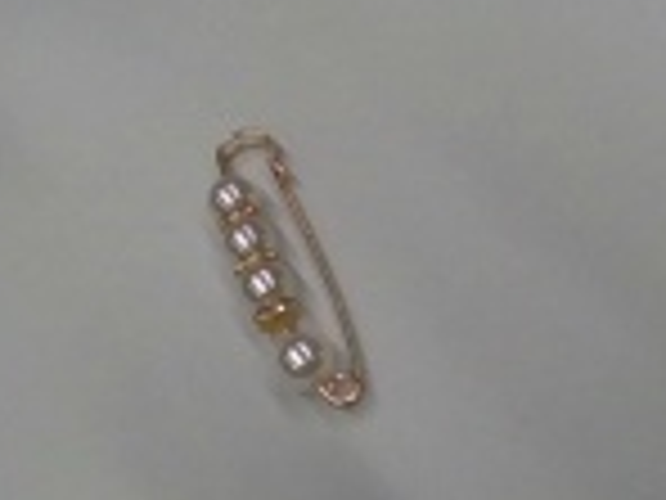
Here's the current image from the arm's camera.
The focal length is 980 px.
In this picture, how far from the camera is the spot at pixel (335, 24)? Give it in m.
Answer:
0.252 m
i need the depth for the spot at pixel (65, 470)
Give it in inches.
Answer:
7.6 in
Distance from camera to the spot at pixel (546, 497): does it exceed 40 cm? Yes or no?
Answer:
no
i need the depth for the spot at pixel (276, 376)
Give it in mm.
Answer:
198 mm
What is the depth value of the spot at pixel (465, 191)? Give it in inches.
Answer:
8.5 in
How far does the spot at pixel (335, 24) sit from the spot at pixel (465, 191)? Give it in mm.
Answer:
64 mm
